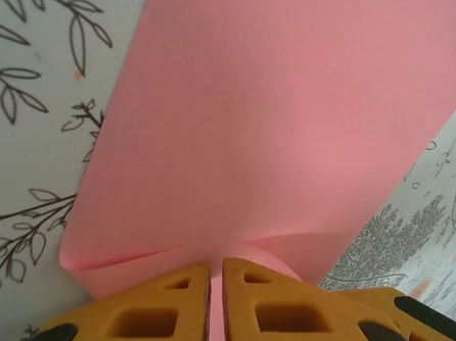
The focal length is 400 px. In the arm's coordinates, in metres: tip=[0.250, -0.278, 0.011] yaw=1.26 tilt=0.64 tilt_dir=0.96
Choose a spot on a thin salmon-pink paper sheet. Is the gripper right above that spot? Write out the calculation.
Thin salmon-pink paper sheet: pixel (322, 19)
Going straight down, the gripper lands at: (209, 271)
Error right in the image ≈ 0.025 m
Error up in the image ≈ 0.057 m
Image right, in the arm's axes = (cos(yaw), sin(yaw)) = (cos(1.26), sin(1.26)) = (0.306, 0.952)
Image up, in the arm's axes = (-sin(yaw), cos(yaw)) = (-0.952, 0.306)
Move = error right * image right + error up * image up = 0.025 * (0.306, 0.952) + 0.057 * (-0.952, 0.306) = (-0.047, 0.041) m
New position = tip + move = (0.250, -0.278) + (-0.047, 0.041) = (0.203, -0.237) m
Length of the move = sqrt((-0.047)^2 + 0.041^2) = 0.062 m
Lined up (within 0.02 m)? 0.062 >= 0.02, so no
